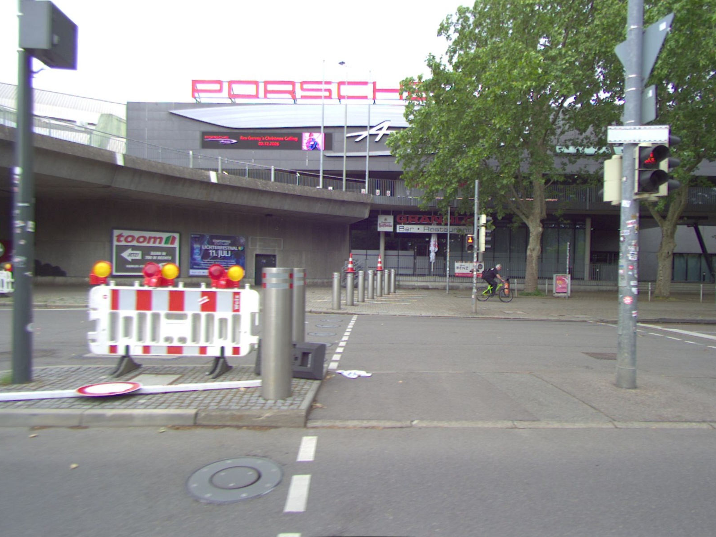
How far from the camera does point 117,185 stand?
23.0 m

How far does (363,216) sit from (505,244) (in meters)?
11.5

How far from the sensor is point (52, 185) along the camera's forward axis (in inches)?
934

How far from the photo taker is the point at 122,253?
86.4ft

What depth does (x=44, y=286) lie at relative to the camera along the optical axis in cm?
2102

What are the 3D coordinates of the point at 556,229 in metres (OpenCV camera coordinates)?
(15.68, -2.92, 34.50)

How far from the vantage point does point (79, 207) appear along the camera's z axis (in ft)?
84.9

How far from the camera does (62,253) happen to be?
26.0 m

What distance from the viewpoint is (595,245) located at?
41.9 m

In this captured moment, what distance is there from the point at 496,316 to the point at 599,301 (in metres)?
8.29

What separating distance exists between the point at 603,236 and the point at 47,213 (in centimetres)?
4448

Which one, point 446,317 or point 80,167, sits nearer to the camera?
point 446,317

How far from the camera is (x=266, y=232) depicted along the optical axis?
31265 millimetres

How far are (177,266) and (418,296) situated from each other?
16.1 m

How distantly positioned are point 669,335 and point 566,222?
26223mm

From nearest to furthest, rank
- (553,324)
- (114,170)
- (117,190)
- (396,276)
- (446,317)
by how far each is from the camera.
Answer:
(553,324)
(446,317)
(114,170)
(117,190)
(396,276)

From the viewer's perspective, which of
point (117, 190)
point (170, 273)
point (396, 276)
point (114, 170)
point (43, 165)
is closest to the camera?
point (43, 165)

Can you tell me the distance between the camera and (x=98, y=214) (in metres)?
25.9

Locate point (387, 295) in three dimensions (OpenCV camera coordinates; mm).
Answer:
(1410, 1208, 20668)

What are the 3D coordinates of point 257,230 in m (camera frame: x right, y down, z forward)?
(-6.96, -2.57, 30.90)

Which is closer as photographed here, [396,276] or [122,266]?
[122,266]

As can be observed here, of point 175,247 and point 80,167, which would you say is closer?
point 80,167

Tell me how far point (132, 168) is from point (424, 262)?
21202mm
